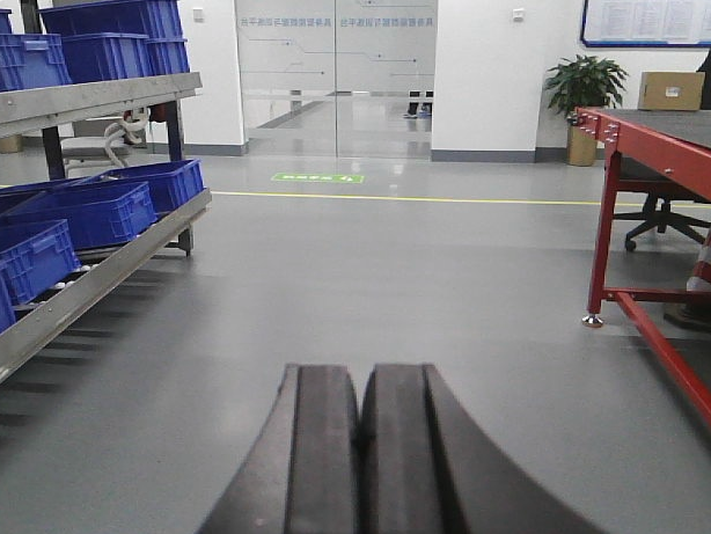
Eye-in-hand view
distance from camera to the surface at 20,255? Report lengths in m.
approx. 1.6m

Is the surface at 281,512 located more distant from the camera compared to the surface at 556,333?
no

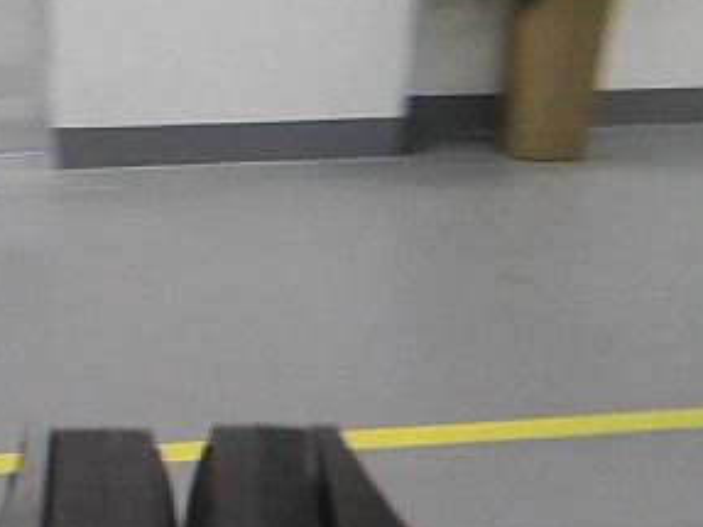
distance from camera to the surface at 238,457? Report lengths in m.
approx. 0.1m

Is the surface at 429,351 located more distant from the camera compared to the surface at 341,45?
no

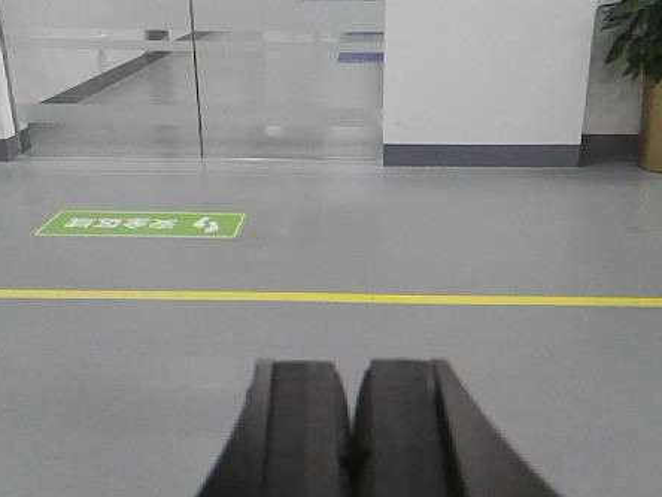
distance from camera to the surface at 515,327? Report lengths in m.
approx. 2.1m

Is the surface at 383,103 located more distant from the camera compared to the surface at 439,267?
yes

